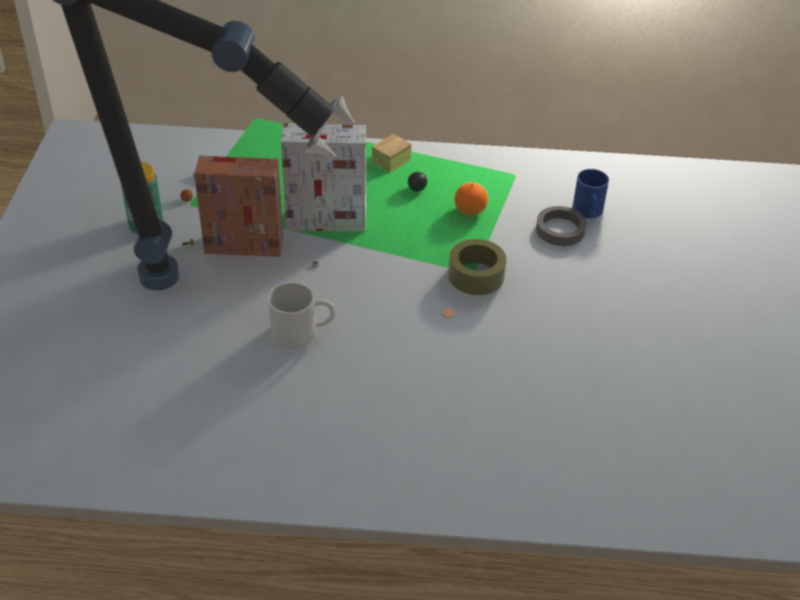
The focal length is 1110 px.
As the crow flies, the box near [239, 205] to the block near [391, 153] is 0.42 meters.
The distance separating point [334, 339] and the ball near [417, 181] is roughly 0.46 meters.
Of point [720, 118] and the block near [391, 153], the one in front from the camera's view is the block near [391, 153].
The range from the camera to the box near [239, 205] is 2.12 meters.
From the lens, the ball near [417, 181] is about 2.34 meters away.
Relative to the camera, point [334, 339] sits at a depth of 2.05 meters.
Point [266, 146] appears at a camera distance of 2.48 meters.
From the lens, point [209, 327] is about 2.06 meters away.
